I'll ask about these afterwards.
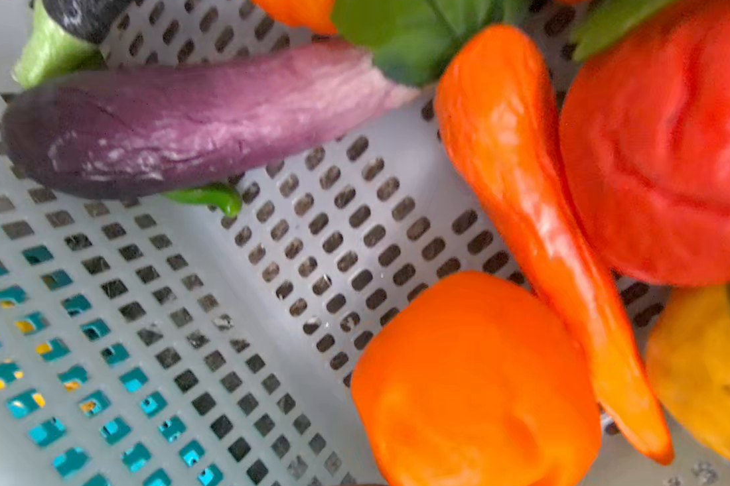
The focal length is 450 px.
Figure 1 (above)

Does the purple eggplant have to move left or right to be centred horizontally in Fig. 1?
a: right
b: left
a

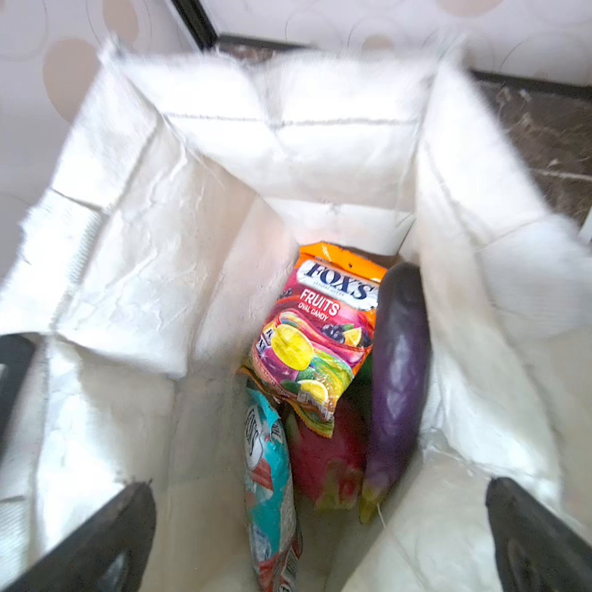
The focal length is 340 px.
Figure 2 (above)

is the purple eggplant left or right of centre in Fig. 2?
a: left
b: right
b

